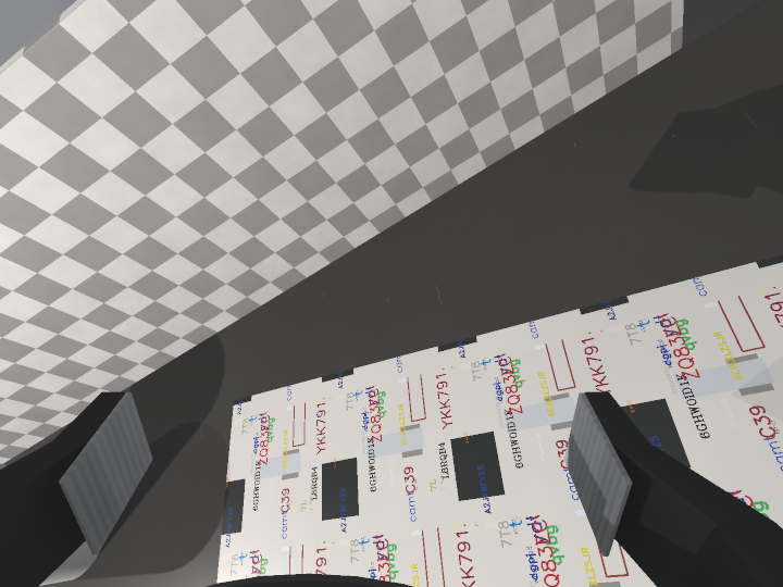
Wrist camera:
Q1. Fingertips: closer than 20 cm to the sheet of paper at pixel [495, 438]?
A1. yes

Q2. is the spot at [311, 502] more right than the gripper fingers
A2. no

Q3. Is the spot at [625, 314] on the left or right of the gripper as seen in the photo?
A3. Easy: right.

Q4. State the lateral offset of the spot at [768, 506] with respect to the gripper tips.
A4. About 14.2 cm right, I think.

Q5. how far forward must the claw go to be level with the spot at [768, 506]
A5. 2.5 cm from the fingertips.

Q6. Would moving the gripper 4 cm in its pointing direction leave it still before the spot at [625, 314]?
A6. yes

